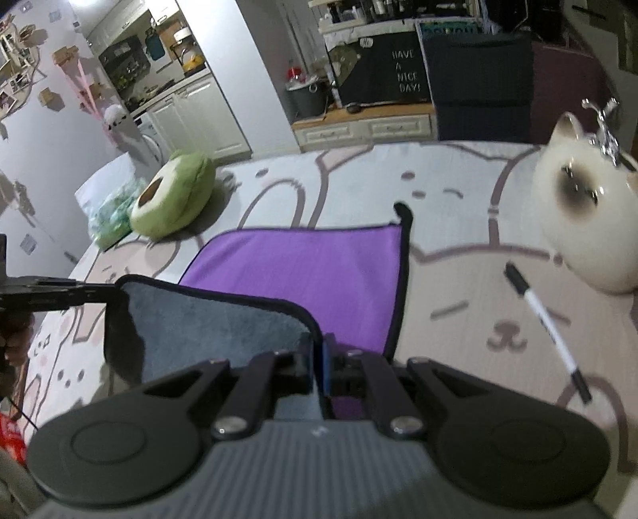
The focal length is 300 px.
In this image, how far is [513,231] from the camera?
0.874 feet

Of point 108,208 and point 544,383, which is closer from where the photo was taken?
point 544,383

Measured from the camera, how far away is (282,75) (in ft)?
5.985

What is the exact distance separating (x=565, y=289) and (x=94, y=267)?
81.7 centimetres

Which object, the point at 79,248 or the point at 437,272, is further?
the point at 79,248

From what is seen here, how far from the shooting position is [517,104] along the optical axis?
73.2 cm

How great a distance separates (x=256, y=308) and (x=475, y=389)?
0.472 feet

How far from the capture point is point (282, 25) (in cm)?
170.1

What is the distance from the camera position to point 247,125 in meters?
2.096

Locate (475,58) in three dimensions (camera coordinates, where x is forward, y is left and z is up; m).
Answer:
(0.659, -0.497, 0.677)

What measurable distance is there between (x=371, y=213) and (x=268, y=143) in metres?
2.129

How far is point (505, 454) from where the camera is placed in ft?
0.133

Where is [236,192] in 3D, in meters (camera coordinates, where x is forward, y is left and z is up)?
(0.493, 0.145, 0.138)

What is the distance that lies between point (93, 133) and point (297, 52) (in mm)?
1733

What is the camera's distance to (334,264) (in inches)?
12.25

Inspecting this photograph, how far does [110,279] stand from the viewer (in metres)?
0.471

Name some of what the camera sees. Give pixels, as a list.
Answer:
- white cat-shaped ceramic pot [586,208]

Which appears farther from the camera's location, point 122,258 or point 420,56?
point 420,56
